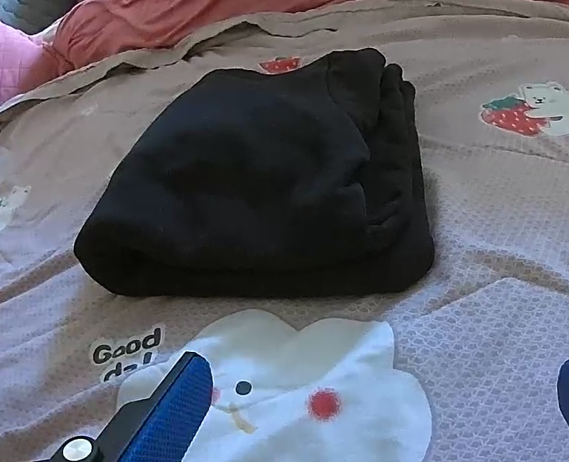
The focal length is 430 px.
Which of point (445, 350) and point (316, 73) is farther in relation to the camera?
point (316, 73)

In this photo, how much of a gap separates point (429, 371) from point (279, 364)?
6.9cm

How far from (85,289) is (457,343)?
235mm

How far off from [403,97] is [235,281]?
18.7 cm

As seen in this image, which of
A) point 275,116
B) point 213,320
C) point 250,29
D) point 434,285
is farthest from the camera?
point 250,29

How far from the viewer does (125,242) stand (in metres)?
0.23

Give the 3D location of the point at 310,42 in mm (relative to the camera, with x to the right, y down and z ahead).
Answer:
(26, -255, 545)

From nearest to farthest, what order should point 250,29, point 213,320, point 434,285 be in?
point 434,285 → point 213,320 → point 250,29

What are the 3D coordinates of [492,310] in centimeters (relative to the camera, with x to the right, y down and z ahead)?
(9.2, 3.6, 17.4)

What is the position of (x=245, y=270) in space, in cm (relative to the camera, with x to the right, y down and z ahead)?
(-2.1, 2.1, 22.5)

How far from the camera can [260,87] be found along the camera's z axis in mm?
314

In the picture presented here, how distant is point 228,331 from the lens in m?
0.22

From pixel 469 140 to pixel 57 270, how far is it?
0.32 meters

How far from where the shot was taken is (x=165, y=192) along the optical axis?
24.7 cm

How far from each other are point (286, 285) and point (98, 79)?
2.001ft

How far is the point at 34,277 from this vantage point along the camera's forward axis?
29.5 cm

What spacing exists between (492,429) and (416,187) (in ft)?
0.45

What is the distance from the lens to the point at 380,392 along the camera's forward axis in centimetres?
15.7

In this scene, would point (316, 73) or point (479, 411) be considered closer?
point (479, 411)

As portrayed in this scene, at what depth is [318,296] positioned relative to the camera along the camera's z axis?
220 mm

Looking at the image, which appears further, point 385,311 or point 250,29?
point 250,29

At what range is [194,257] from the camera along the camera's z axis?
0.23 metres

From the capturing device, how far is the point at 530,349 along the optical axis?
0.504ft
